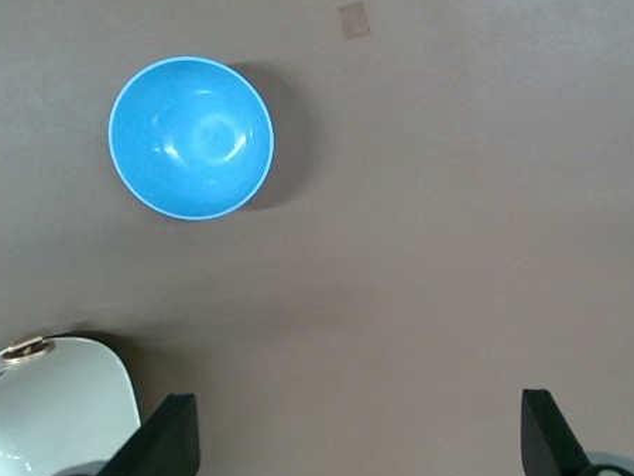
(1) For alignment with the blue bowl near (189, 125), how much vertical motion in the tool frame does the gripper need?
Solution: up by 96 millimetres
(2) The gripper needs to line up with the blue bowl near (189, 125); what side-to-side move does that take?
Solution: left by 176 millimetres
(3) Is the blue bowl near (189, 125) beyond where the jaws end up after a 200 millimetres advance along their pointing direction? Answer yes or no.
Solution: yes
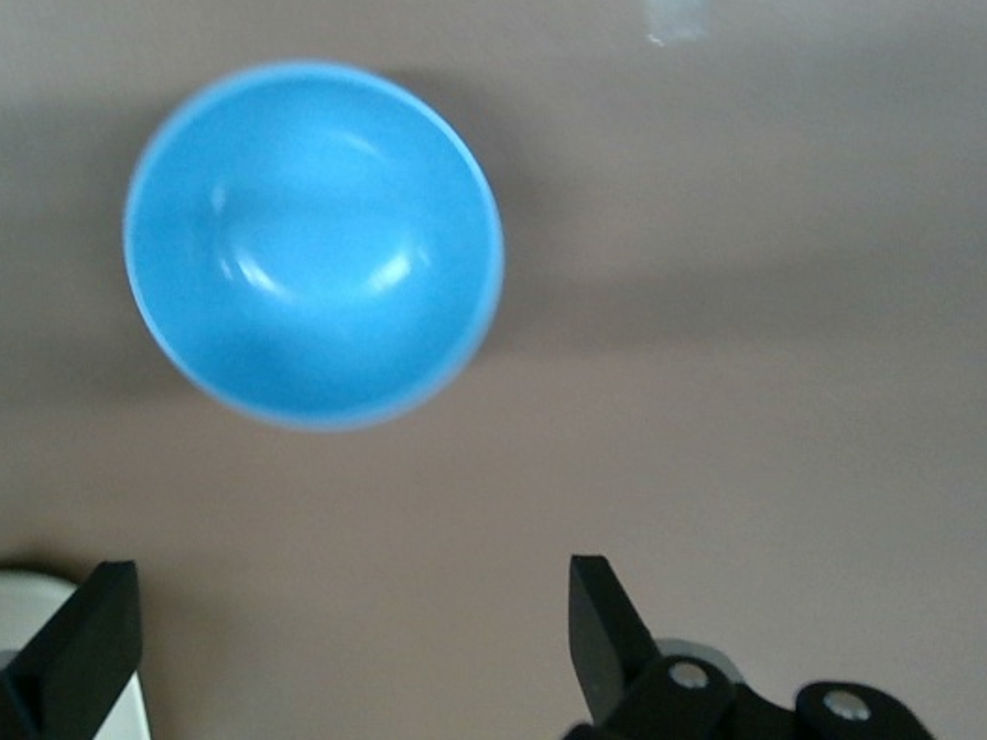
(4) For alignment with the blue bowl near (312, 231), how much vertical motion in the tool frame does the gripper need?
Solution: up by 77 millimetres
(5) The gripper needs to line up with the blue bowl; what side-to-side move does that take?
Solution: left by 28 millimetres
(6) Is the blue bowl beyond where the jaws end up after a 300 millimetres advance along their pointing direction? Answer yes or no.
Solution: no
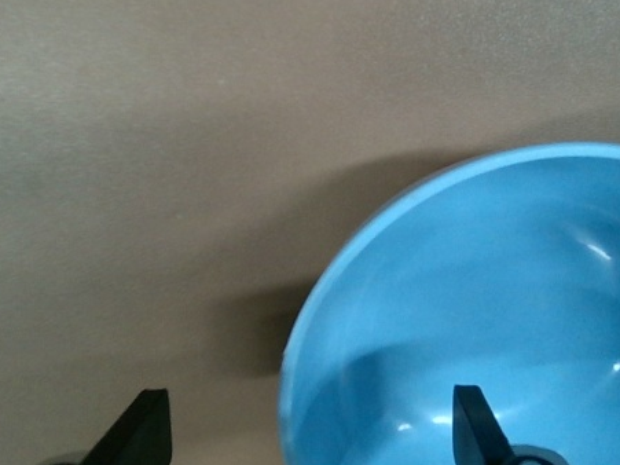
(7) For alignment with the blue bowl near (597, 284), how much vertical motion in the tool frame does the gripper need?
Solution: up by 36 millimetres
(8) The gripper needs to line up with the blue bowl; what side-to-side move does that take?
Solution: right by 89 millimetres
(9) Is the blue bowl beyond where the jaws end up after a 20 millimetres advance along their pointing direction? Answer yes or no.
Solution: no
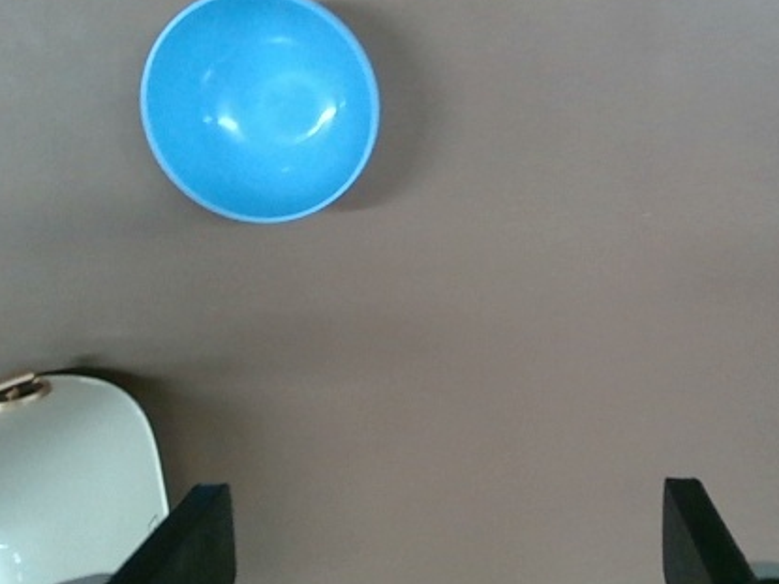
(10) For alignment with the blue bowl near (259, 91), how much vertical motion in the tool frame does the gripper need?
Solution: up by 117 millimetres
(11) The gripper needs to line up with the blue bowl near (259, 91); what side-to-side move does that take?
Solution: left by 140 millimetres
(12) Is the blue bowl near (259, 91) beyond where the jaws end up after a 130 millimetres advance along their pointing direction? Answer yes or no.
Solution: yes
